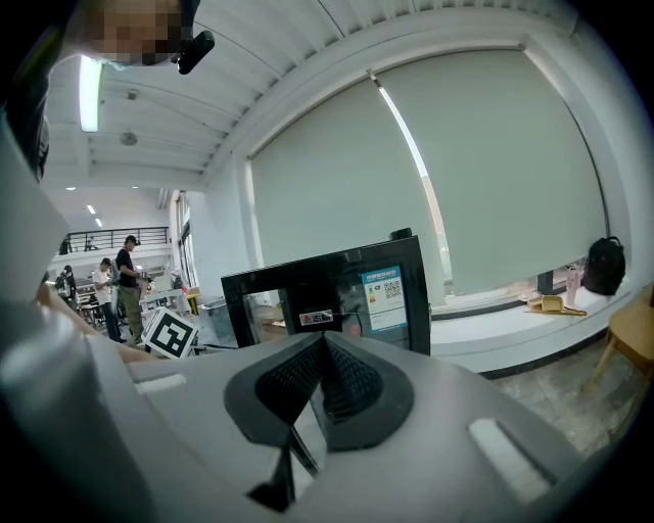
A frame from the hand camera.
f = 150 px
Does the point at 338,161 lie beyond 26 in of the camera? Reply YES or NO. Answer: YES.
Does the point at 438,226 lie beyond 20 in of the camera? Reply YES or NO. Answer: YES.
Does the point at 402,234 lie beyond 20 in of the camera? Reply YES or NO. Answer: NO.
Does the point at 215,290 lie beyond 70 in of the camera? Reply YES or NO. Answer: YES.
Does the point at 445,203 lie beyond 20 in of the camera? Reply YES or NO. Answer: YES.
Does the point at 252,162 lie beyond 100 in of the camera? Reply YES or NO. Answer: NO.
